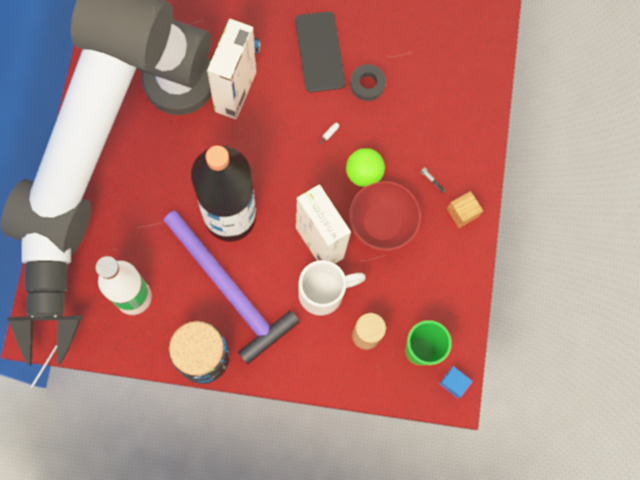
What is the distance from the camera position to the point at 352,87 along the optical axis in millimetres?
1587

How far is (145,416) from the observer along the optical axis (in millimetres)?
2079

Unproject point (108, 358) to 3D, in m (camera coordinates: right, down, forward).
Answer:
(-0.346, 0.194, 1.475)

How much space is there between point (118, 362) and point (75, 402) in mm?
674

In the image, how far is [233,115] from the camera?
1571 mm

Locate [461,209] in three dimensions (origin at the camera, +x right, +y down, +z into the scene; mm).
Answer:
(238, -51, 1519)

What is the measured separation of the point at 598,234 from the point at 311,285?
39.61 inches

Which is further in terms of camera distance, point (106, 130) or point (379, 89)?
point (379, 89)

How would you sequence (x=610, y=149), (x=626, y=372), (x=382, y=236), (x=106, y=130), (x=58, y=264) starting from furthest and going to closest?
(x=610, y=149), (x=626, y=372), (x=382, y=236), (x=58, y=264), (x=106, y=130)

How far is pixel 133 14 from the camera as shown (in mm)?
1162

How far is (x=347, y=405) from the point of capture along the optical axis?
1.471 m

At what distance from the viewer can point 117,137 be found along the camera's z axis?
1.568m

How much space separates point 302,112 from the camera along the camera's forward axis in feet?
5.225

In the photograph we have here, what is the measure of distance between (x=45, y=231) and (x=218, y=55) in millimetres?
383

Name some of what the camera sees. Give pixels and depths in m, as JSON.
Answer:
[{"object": "bottle", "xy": [123, 285], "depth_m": 1.336}, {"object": "jar", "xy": [199, 352], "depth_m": 1.354}]

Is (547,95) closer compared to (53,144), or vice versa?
(53,144)

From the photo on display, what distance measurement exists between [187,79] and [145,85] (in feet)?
0.472

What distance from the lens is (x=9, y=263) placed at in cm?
170.7
